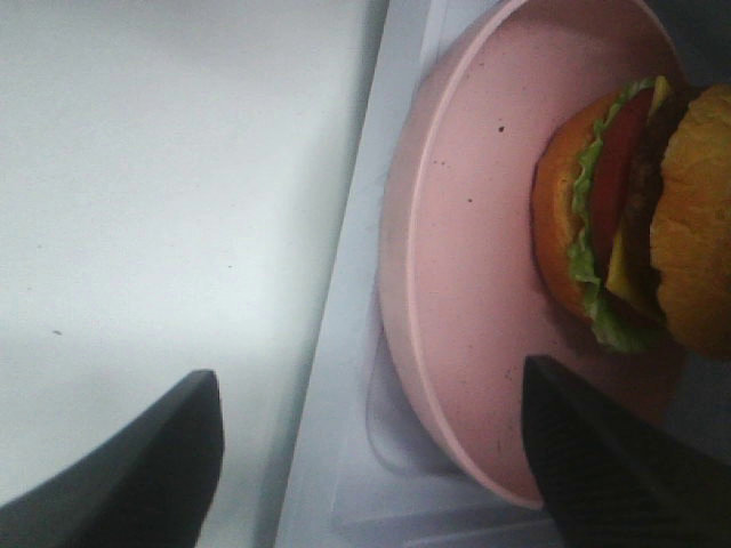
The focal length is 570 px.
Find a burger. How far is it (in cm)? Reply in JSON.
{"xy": [631, 199], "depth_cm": 21.7}
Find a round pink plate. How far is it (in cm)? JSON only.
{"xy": [468, 308], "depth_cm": 23.7}
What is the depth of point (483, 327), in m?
0.243
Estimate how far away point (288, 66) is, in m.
0.217
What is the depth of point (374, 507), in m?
0.221
